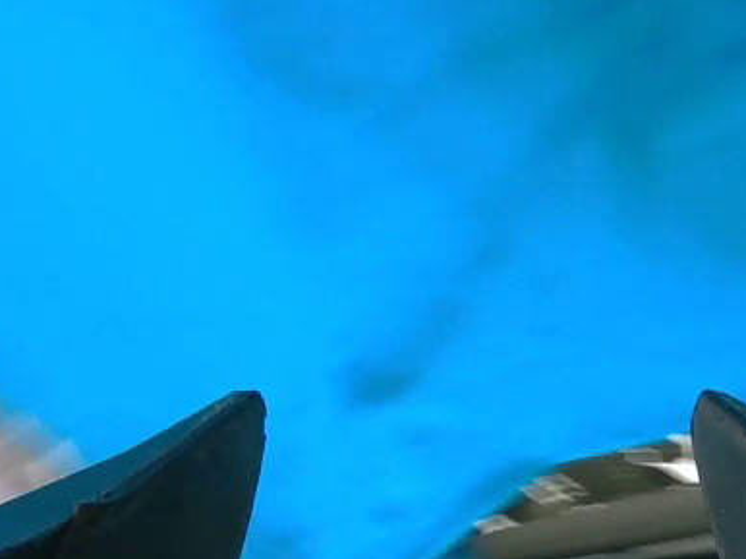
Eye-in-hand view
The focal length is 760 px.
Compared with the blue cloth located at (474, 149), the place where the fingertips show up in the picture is lower.
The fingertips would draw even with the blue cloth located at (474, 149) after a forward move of 0.075 meters.
